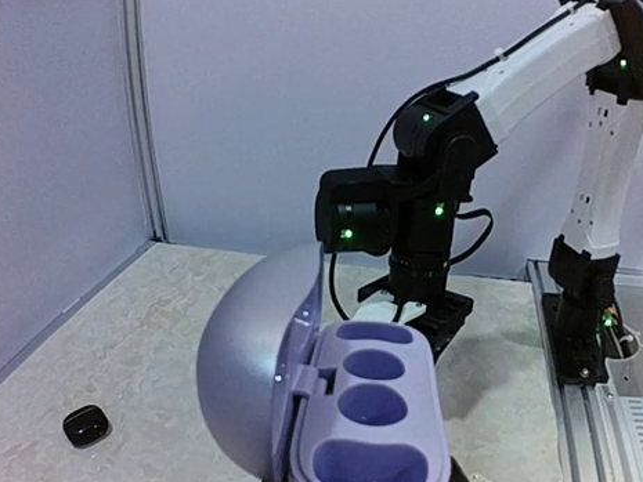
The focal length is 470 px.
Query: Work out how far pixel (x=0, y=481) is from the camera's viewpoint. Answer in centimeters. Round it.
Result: 39
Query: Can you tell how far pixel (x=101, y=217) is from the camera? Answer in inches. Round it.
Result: 31
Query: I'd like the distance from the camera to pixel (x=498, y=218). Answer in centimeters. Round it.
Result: 76
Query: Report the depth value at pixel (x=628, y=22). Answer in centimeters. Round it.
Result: 34
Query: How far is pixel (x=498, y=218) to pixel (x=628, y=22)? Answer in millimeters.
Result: 454
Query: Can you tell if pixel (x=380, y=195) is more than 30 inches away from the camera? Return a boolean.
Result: False
